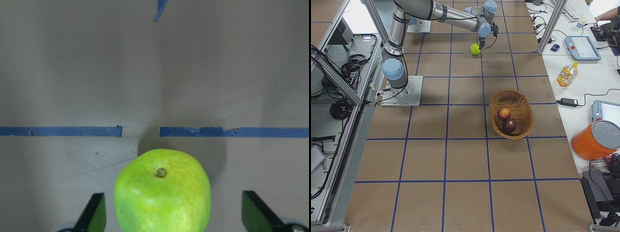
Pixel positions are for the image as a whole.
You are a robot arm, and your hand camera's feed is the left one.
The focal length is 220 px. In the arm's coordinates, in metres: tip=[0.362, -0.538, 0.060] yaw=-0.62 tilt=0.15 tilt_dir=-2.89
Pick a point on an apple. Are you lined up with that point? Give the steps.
Apple: at (162, 191)
Spot straight below the gripper: (172, 196)
Gap right in the picture ≈ -0.006 m
Gap up in the picture ≈ 0.005 m
Picture right, in the arm's axes = (cos(yaw), sin(yaw)) = (cos(-0.62), sin(-0.62)) = (0.814, -0.581)
Picture up, in the arm's axes = (-sin(yaw), cos(yaw)) = (0.581, 0.814)
Move = gap right × picture right + gap up × picture up = -0.006 × (0.814, -0.581) + 0.005 × (0.581, 0.814) = (-0.002, 0.008) m
Target = tip + move = (0.362, -0.538) + (-0.002, 0.008) = (0.360, -0.530) m
Distance to move = √((-0.002)² + 0.008²) = 0.008 m
Lined up (within 0.02 m)? 0.008 < 0.02, so yes
